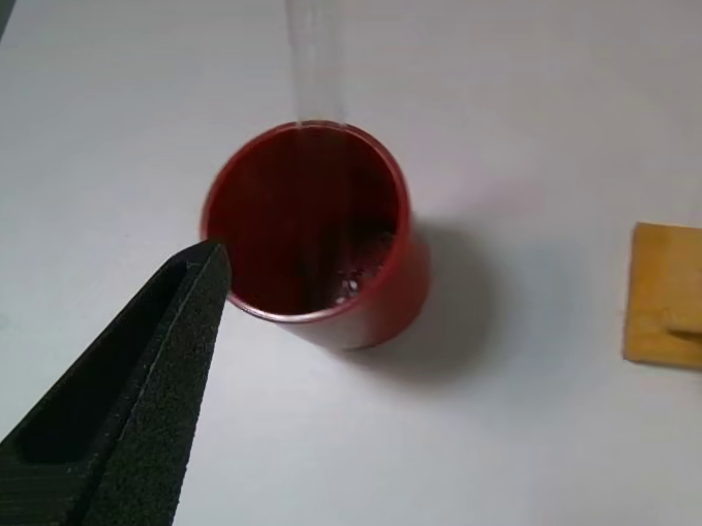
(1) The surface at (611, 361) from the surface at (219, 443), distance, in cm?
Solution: 19.5 centimetres
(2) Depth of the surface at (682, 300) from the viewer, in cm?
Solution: 21.5 centimetres
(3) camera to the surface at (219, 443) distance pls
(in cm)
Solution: 33.7 centimetres
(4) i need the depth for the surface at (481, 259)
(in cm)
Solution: 33.1 centimetres
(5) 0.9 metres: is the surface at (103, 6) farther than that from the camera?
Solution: No
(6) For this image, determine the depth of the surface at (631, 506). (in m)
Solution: 0.279 metres
